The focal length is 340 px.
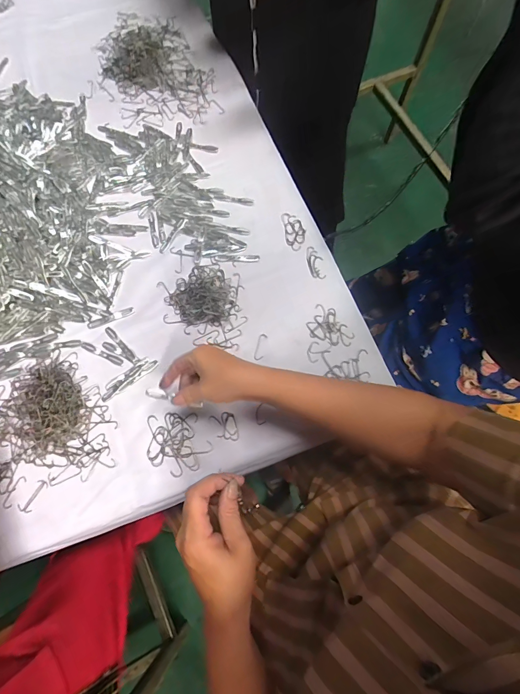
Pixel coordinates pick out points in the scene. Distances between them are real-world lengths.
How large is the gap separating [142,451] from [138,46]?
765 millimetres

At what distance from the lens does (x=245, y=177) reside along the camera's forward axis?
0.60 m

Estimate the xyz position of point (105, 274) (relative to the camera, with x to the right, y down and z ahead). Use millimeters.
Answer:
(-241, -112, 534)

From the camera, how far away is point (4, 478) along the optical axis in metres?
0.45

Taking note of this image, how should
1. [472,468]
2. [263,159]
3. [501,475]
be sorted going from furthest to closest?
[263,159] → [472,468] → [501,475]

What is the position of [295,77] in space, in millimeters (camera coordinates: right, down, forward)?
(106, -797, 1017)

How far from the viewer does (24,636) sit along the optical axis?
48.9 cm

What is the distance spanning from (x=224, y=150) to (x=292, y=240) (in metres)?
0.22

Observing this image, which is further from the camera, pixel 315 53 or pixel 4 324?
pixel 315 53

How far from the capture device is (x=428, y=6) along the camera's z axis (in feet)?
5.00

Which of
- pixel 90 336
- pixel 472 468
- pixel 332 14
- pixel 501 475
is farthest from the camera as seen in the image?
pixel 332 14

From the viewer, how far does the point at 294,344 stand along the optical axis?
1.646ft

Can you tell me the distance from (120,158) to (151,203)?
115mm

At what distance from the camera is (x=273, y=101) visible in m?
1.12

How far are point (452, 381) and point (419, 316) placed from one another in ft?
0.40

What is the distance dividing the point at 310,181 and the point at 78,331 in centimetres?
97.5

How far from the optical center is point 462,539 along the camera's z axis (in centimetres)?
26.8

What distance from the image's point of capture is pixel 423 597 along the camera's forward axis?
0.24m

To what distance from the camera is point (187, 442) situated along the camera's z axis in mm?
460

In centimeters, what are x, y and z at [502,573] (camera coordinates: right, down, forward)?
(16.0, 15.0, 22.7)

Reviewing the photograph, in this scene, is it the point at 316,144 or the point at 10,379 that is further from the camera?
the point at 316,144

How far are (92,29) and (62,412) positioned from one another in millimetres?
789
